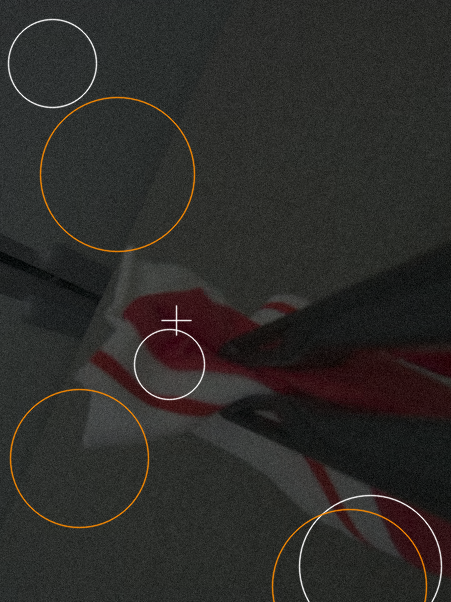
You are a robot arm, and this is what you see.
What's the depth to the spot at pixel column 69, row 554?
Approximately 22.1 cm
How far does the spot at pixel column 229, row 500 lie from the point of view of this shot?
Approximately 18.1 cm
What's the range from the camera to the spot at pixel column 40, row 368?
Approximately 53.3 cm
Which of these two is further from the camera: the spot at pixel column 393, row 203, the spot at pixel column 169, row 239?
The spot at pixel column 169, row 239
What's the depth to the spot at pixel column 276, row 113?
Approximately 24.5 cm
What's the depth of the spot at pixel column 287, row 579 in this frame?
Approximately 15.7 cm
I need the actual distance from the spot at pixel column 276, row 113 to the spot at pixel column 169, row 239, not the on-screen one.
Approximately 9.1 cm
